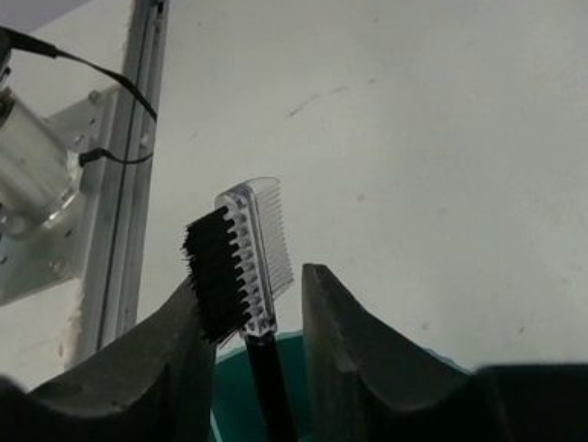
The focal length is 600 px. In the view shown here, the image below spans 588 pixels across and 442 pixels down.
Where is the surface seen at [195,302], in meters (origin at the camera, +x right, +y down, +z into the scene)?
(-0.018, 0.015, 0.112)

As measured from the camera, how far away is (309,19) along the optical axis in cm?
45.4

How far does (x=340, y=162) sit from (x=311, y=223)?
0.043 m

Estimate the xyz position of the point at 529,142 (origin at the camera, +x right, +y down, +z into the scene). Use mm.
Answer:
(118, -40, 303)

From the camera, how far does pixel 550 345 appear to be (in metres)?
0.245

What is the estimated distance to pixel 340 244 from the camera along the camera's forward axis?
1.047 ft

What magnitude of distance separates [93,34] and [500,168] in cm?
45.4

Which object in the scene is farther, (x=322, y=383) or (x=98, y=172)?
(x=98, y=172)

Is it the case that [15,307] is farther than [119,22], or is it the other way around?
[119,22]

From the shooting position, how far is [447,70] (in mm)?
357

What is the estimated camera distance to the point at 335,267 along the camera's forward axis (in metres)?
0.312

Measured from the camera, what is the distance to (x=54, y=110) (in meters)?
0.526

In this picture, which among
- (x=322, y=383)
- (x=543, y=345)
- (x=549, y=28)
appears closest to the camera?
(x=322, y=383)

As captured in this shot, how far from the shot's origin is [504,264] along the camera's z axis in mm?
272

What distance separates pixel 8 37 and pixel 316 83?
0.208 meters

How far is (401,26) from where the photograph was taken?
0.400 metres

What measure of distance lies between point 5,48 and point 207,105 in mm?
145
